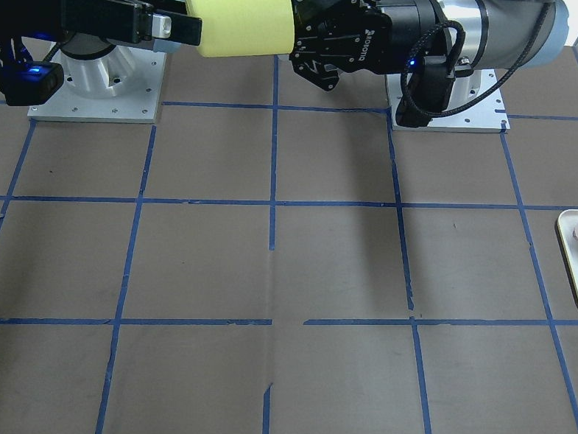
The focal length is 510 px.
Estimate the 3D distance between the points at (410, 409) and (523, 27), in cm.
55.0
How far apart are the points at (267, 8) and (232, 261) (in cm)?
53.1
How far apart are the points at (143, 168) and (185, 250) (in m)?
0.21
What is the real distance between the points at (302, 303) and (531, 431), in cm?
40.5
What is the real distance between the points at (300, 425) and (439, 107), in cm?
50.7
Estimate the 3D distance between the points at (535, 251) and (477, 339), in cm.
21.6
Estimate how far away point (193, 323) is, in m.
0.84
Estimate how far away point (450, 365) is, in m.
0.83
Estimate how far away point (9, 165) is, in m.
0.98
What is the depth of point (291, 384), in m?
0.80
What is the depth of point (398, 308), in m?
0.87
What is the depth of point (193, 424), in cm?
76.6
